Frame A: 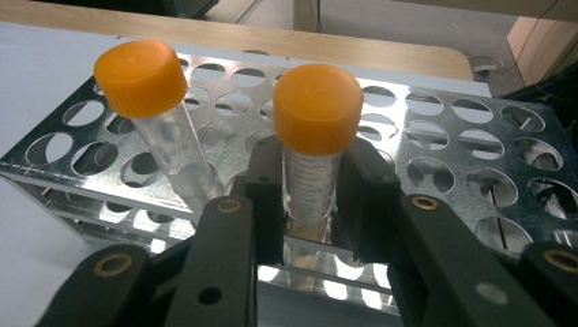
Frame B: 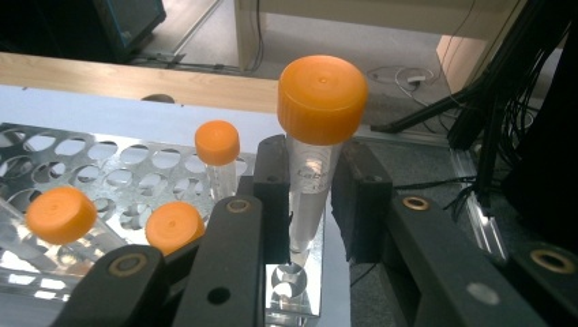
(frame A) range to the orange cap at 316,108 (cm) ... 5.5
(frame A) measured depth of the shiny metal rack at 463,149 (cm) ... 12.9
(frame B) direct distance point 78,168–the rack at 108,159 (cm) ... 1.8
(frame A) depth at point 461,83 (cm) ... 28.4
